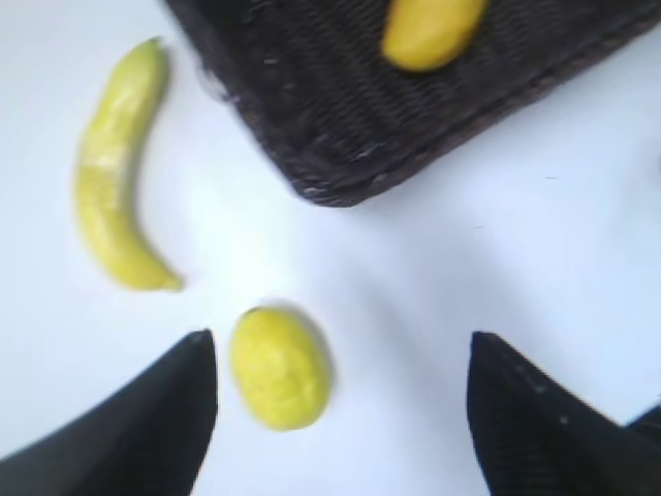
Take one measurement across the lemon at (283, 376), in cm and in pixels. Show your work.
Real size ≈ 8.7 cm
Edge pixels: (263, 306), (298, 429)
Apparent size = √((298 − 263)² + (429 − 306)²) = 128 px
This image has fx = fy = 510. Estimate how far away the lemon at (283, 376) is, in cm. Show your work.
Distance from the camera = focal length × real size ÷ apparent size = 510 × 8.7 ÷ 128 = 34.7 cm
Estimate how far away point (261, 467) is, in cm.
37.8
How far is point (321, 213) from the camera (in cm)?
38.4
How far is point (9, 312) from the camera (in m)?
0.396
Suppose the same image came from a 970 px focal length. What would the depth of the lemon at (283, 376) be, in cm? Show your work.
Distance from the camera = focal length × real size ÷ apparent size = 970 × 8.7 ÷ 128 = 65.9 cm
